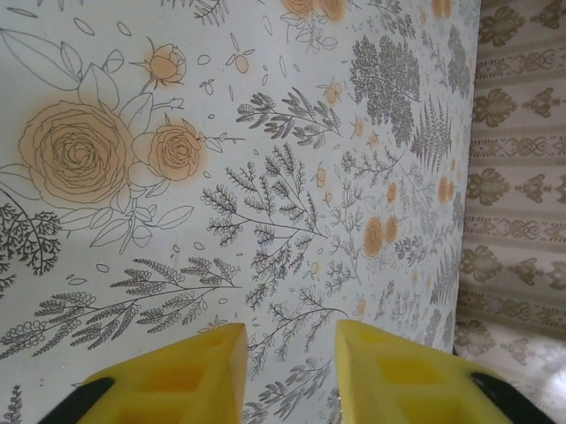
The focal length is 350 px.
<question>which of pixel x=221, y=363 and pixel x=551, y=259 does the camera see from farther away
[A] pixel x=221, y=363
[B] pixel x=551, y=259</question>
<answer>[B] pixel x=551, y=259</answer>
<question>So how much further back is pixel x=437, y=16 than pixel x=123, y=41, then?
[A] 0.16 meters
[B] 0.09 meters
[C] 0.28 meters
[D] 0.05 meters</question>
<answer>[C] 0.28 meters</answer>
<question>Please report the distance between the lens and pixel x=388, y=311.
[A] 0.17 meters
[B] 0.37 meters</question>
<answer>[B] 0.37 meters</answer>
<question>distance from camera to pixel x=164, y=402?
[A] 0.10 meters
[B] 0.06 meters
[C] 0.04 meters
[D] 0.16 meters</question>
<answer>[B] 0.06 meters</answer>
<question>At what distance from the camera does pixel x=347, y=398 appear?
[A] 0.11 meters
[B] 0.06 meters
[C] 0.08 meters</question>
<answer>[C] 0.08 meters</answer>
